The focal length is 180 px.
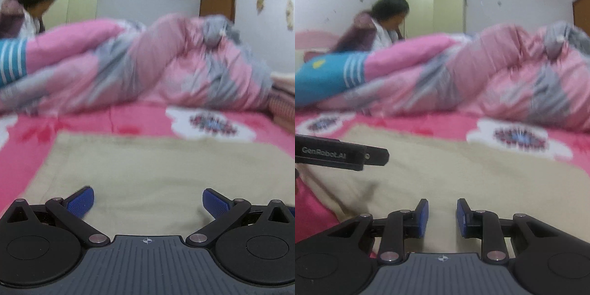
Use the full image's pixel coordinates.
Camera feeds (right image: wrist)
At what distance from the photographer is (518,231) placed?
0.245ft

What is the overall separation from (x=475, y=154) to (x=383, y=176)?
5.26 inches

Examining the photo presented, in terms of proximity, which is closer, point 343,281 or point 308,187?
point 343,281

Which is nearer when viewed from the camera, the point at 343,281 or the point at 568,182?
the point at 343,281

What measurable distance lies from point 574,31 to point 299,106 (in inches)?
46.73

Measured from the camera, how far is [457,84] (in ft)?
1.66

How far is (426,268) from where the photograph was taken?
0.05 meters

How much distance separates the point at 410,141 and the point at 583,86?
1.675ft

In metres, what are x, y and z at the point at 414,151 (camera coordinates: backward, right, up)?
(-0.274, -0.041, -0.005)

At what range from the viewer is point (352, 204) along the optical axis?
0.477 ft

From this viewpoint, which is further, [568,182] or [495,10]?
[495,10]

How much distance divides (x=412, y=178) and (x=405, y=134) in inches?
6.49

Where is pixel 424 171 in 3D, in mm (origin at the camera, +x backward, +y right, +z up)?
(-204, -20, -27)

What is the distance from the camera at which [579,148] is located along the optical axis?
1.160 feet

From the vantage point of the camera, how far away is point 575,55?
1.497ft

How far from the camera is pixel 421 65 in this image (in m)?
0.59

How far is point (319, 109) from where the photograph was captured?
2.129 feet
